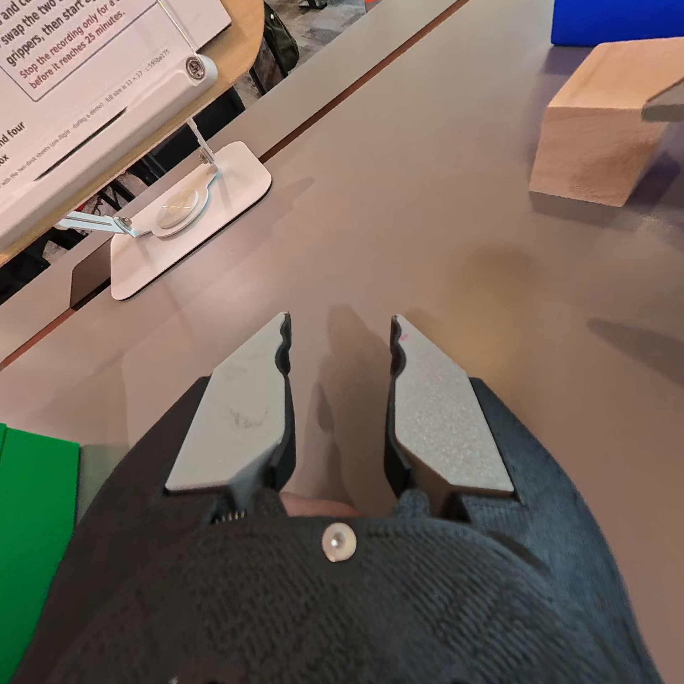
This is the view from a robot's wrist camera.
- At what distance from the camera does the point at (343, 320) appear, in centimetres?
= 19.9
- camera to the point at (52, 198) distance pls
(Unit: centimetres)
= 20.1
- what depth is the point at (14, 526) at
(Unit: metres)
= 0.174
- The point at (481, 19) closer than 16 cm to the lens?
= no
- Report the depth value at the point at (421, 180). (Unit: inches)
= 9.1
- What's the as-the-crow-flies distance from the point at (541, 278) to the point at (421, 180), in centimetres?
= 12.7
